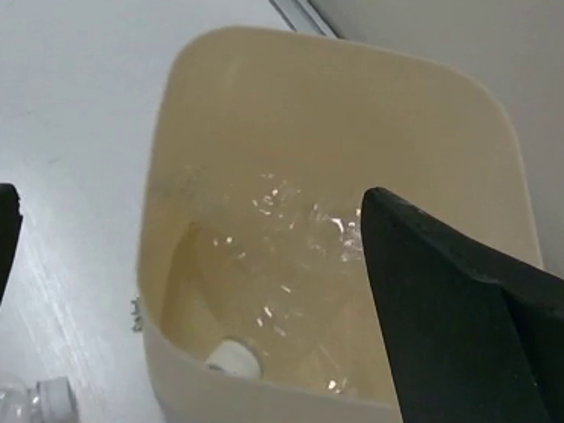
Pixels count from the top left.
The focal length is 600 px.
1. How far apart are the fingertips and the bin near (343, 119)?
27.7 cm
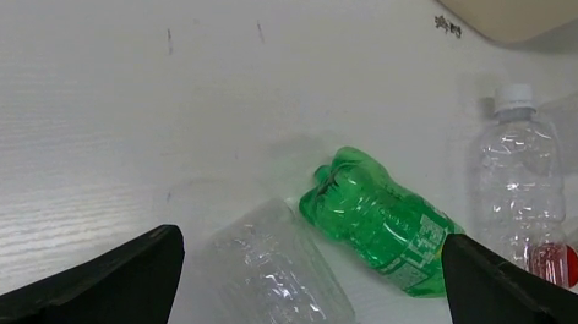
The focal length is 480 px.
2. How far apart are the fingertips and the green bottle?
15.6 cm
